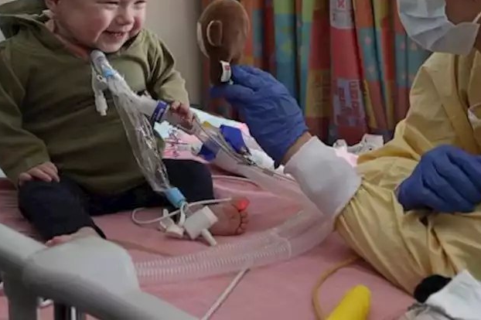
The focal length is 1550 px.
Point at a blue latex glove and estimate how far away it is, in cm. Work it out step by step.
Location: (264, 109)
Edges: (231, 66), (293, 144)
Span in the image = sqrt((293 - 231)^2 + (144 - 66)^2) = 100 px
Actual span ≈ 15.0 cm
Depth = focal length * actual span / span in the image = 1550 * 15.0 / 100 = 232.5 cm
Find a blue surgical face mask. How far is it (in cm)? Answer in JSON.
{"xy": [435, 17], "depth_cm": 232.7}
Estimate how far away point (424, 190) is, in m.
2.171
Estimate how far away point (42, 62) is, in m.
2.508
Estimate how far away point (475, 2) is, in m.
2.297
